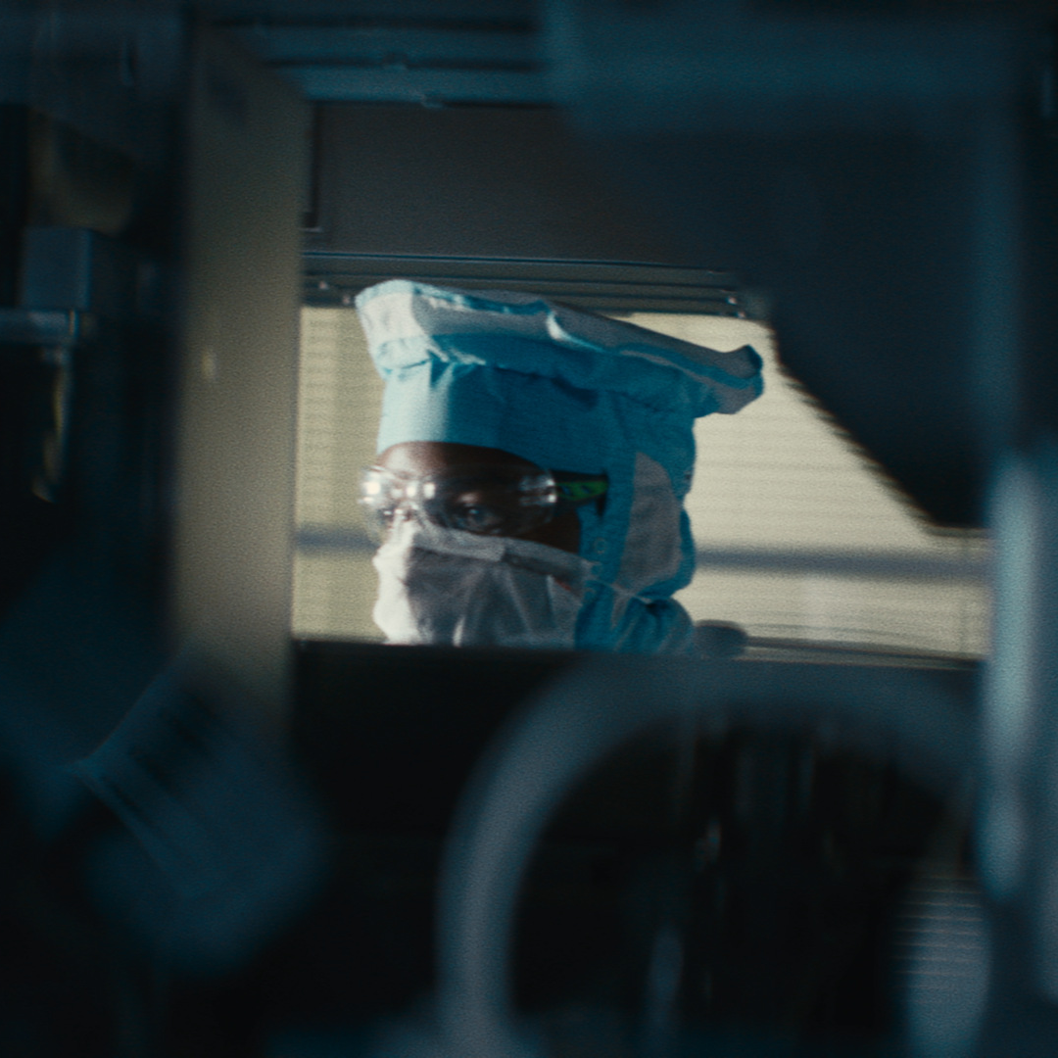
What's the end-to-end length of the goggles lens in mm? Answer in JSON.
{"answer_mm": 171}
dist the blue surgical cap at (567, 426) to the goggles lens at (475, 498) in mm? Answer in JSON.
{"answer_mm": 82}
How far from the camera would you say the goggles lens is in mm? Answer in JSON.
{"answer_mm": 900}
For this image, determine the depth of the blue surgical cap. Use mm. Answer in JSON.
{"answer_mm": 916}
